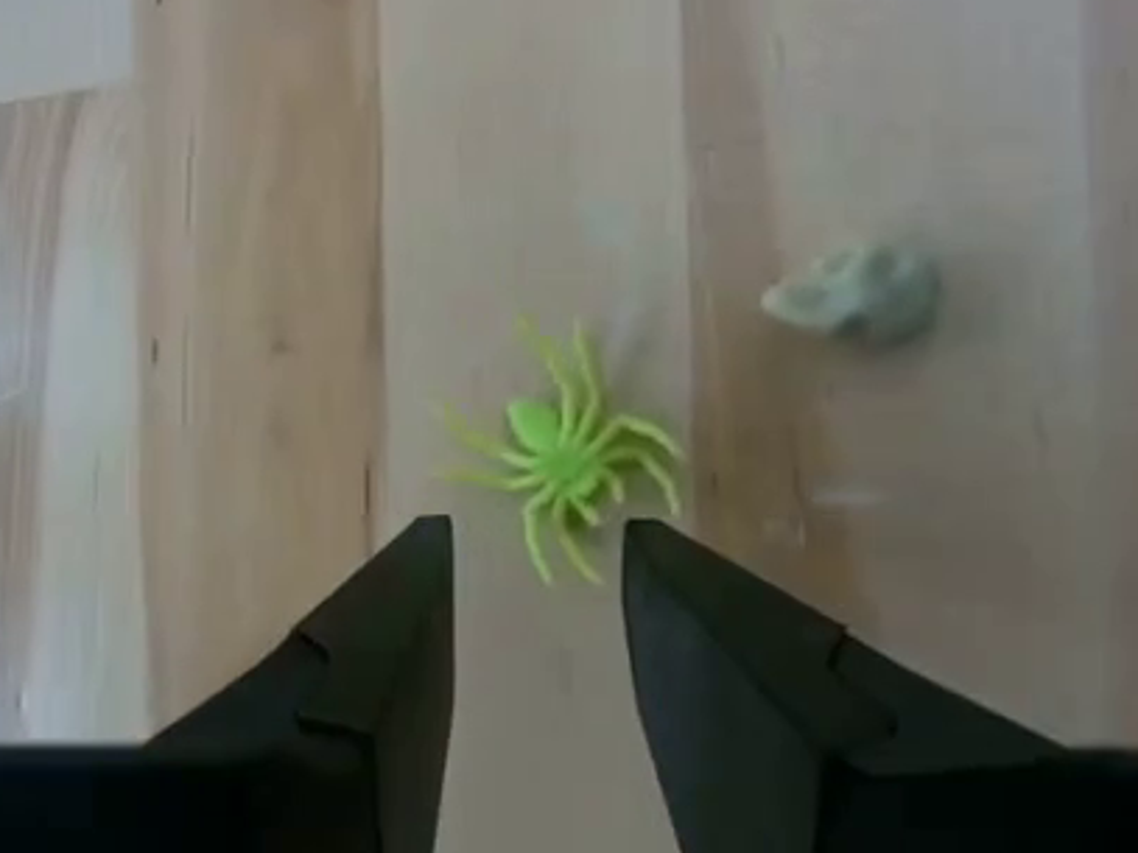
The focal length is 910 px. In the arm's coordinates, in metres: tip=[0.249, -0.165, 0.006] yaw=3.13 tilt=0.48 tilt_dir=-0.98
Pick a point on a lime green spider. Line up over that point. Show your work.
Lime green spider: pixel (557, 448)
Spot straight below the gripper: (562, 544)
Error right in the picture ≈ -0.001 m
Error up in the picture ≈ 0.013 m
Picture right, in the arm's axes = (cos(yaw), sin(yaw)) = (cos(3.13), sin(3.13)) = (-1.000, 0.012)
Picture up, in the arm's axes = (-sin(yaw), cos(yaw)) = (-0.012, -1.000)
Move = error right · picture right + error up · picture up = -0.001 · (-1.000, 0.012) + 0.013 · (-0.012, -1.000) = (0.001, -0.013) m
New position = tip + move = (0.249, -0.165) + (0.001, -0.013) = (0.250, -0.178) m
Distance to move = √(0.001² + (-0.013)²) = 0.013 m
Lined up before moving (within 0.02 m)? 0.013 < 0.02, so yes
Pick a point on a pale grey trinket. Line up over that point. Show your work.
Pale grey trinket: pixel (854, 300)
Spot straight below the gripper: (562, 544)
Error right in the picture ≈ 0.036 m
Error up in the picture ≈ 0.030 m
Picture right, in the arm's axes = (cos(yaw), sin(yaw)) = (cos(3.13), sin(3.13)) = (-1.000, 0.012)
Picture up, in the arm's axes = (-sin(yaw), cos(yaw)) = (-0.012, -1.000)
Move = error right · picture right + error up · picture up = 0.036 · (-1.000, 0.012) + 0.030 · (-0.012, -1.000) = (-0.036, -0.030) m
New position = tip + move = (0.249, -0.165) + (-0.036, -0.030) = (0.213, -0.195) m
Distance to move = √((-0.036)² + (-0.030)²) = 0.047 m
Lined up before moving (within 0.02 m)? 0.047 ≥ 0.02, so no
